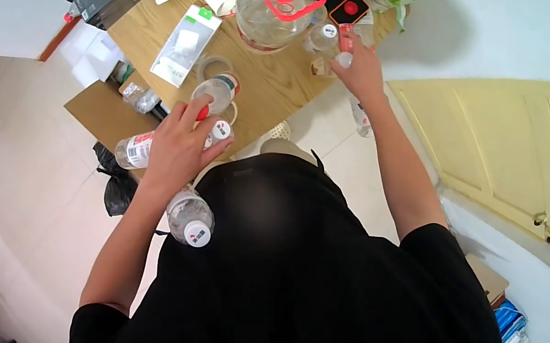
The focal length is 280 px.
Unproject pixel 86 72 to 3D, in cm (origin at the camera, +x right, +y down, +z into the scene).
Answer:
(-96.8, -51.5, 114.3)

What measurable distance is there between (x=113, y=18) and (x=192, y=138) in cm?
60.9

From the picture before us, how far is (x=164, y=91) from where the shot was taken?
71.3cm

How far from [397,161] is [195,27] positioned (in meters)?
0.591

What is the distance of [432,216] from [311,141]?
1.181 metres

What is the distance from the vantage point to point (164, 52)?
662 millimetres

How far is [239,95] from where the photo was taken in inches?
29.24

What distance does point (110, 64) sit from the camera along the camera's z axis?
1044 millimetres

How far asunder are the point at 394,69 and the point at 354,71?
0.951 m

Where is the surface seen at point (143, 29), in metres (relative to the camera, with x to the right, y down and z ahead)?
(-0.365, -0.403, 0.654)

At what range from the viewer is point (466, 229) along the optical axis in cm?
148.4

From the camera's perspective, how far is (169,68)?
67.2 centimetres

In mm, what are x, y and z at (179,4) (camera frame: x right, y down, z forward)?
(-265, -472, 658)

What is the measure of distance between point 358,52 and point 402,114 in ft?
4.264

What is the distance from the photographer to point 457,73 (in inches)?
34.43

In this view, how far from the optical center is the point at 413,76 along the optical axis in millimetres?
1192

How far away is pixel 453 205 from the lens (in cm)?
159.1
